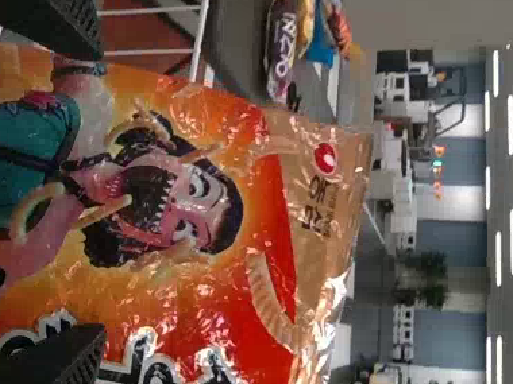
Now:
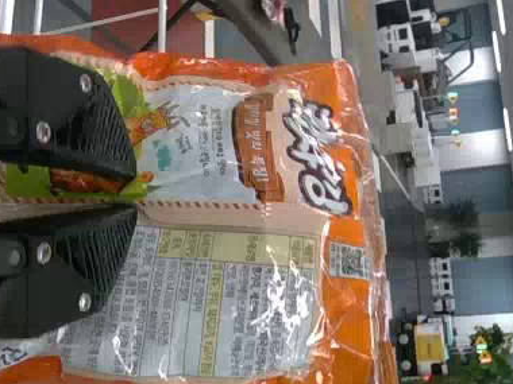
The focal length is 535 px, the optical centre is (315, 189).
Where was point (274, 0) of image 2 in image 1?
[280, 81]
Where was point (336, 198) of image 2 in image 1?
out of view
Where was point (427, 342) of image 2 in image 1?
out of view
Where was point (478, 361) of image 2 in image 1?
out of view
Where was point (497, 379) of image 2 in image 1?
out of view
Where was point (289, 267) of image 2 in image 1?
out of view
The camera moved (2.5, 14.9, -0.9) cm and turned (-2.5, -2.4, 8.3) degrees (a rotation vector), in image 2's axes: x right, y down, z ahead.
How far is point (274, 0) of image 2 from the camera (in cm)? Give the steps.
Same point in image 1: (280, 81)
Lens distortion: small
With the camera's turn undone = (280, 81) rotated by (2.5, 2.4, -8.3) degrees = (285, 61)
Parallax in y = 61 - 0 = 61 px
Pixels from centre = 61 - 189 = -128 px
Depth = (focal length * move down - pixels from centre * move ahead) / parallax = (535 * 14.9 - (-128) * (-0.9)) / 61 = (7971.5 - 115.2) / 61 = 7856.3 / 61 = 128.8 cm
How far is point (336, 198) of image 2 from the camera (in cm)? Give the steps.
Same point in image 1: out of view, so can't triangulate
Estimated depth: about 18.9 cm
